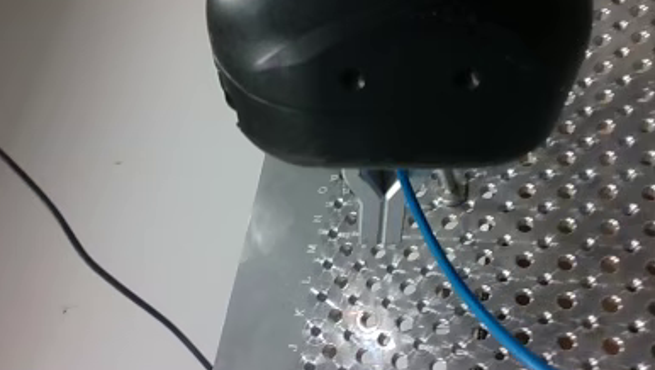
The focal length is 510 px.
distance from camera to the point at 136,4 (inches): 66.6
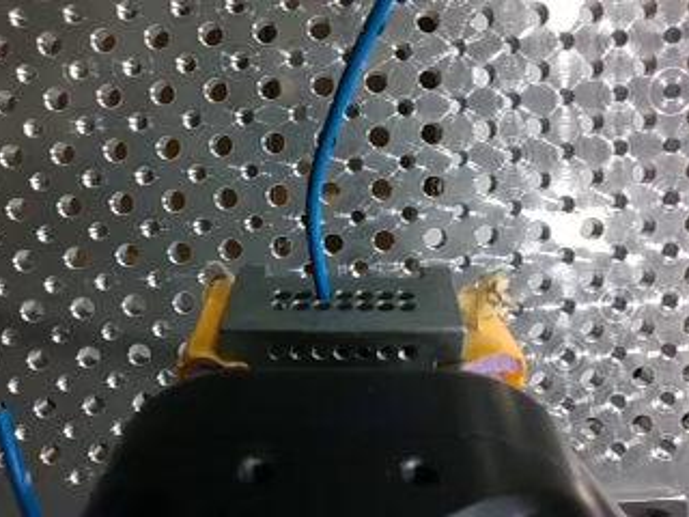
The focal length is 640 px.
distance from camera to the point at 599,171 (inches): 10.0
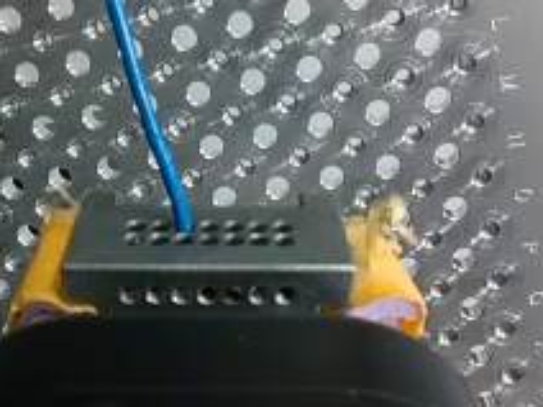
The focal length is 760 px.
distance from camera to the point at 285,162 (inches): 10.8
